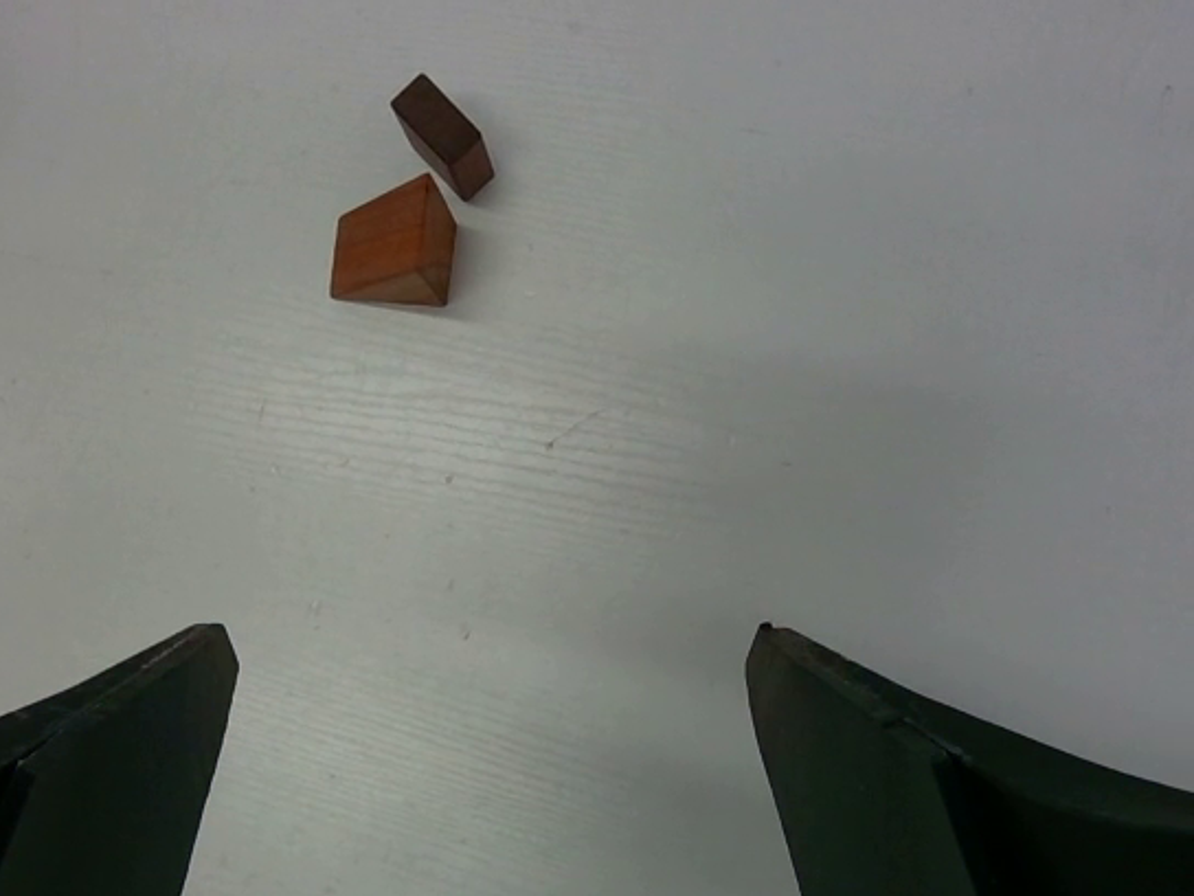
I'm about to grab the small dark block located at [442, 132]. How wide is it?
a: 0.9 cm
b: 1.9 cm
b
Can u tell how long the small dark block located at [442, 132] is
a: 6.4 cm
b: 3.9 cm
b
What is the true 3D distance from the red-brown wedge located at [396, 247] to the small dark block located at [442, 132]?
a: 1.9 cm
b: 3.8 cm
b
